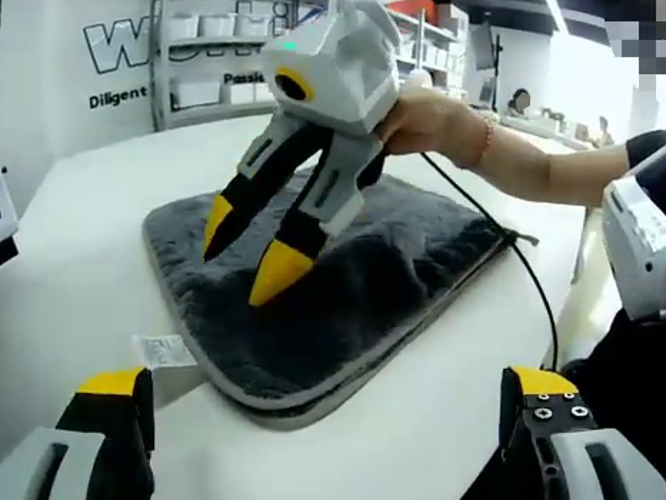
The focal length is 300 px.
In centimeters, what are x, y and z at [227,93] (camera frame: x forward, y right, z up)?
(224.1, -89.8, 134.1)

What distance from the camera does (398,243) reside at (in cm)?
28.4

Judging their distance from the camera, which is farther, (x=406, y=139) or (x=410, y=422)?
(x=406, y=139)

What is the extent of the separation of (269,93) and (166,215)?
8.560ft

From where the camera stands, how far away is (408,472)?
126 mm

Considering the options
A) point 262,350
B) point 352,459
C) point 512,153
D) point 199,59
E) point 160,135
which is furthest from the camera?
point 199,59

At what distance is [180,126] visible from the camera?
2.18m

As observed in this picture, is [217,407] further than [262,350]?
No

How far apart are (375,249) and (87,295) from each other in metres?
0.28

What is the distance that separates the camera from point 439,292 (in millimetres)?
238

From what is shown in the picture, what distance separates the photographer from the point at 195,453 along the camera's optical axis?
12.6cm

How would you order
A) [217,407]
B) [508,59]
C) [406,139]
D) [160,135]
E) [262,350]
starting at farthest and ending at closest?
1. [508,59]
2. [160,135]
3. [406,139]
4. [262,350]
5. [217,407]

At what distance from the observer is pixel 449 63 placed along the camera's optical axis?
152.67 inches

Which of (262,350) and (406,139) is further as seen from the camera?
(406,139)

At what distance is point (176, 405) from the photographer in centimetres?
15.0

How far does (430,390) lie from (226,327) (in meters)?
0.14

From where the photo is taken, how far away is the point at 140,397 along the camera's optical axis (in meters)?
0.08

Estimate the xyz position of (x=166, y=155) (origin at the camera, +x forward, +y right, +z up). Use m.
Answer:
(0.635, -0.407, 0.231)

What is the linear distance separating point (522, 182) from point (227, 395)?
347 mm

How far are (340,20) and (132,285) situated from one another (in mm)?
274

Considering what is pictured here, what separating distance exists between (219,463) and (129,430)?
0.297 ft

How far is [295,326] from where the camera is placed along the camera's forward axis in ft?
0.65

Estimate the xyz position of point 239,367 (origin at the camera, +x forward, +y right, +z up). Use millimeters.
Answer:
(167, -56, -71)
